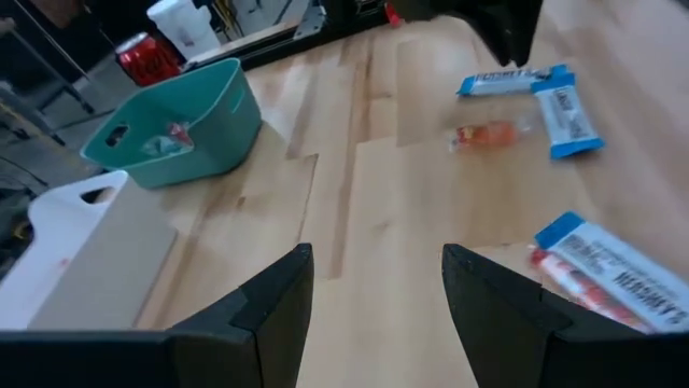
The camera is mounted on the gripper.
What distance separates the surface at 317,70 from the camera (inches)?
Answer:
20.4 inches.
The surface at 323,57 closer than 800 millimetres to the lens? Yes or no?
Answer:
Yes.
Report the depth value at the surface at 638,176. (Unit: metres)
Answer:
0.230 metres.
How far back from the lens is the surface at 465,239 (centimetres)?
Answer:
24.7 centimetres.
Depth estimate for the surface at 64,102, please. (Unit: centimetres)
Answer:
394.7 centimetres.
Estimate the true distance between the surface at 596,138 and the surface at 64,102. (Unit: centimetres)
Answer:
514.5 centimetres.
